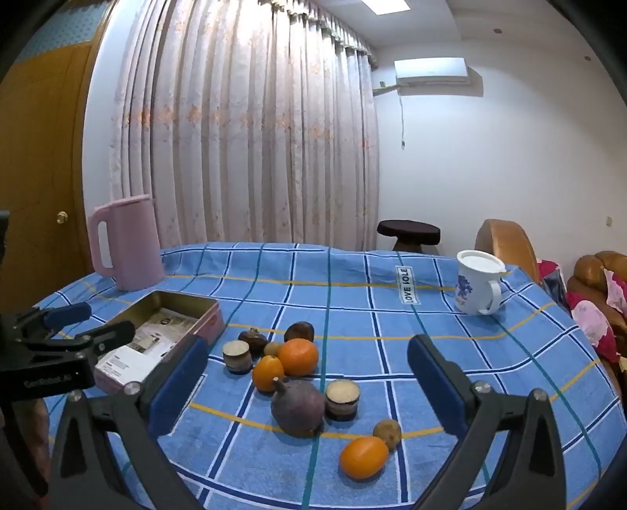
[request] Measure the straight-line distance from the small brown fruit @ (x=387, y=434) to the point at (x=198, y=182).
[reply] The direct distance between the small brown fruit @ (x=387, y=434) and the point at (x=198, y=182) works out to 126 centimeters.
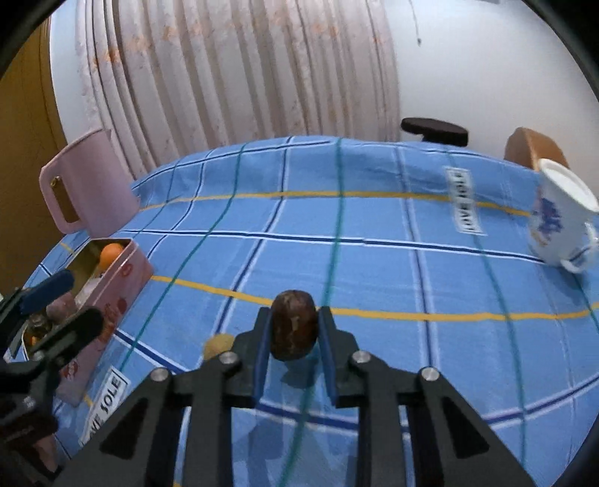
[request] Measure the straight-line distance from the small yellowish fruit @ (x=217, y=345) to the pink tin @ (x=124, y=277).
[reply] The direct distance between the small yellowish fruit @ (x=217, y=345) and the pink tin @ (x=124, y=277) works out to 15 centimeters.
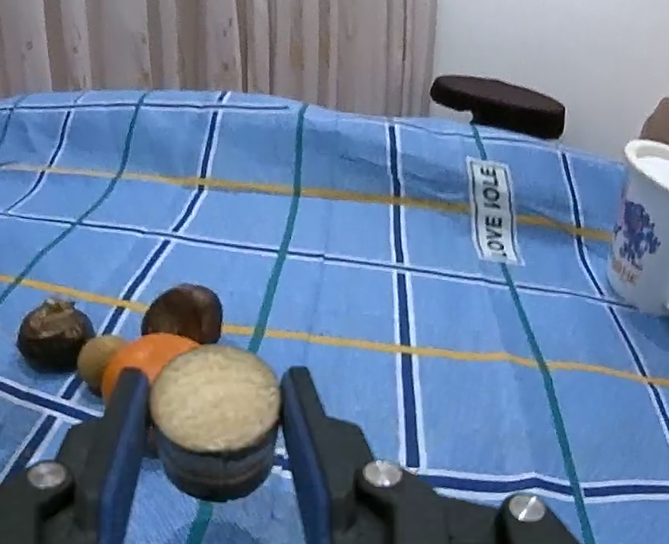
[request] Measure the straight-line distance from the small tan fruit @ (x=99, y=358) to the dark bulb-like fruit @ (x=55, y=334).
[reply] The direct distance between the small tan fruit @ (x=99, y=358) and the dark bulb-like fruit @ (x=55, y=334) works out to 3 centimeters.
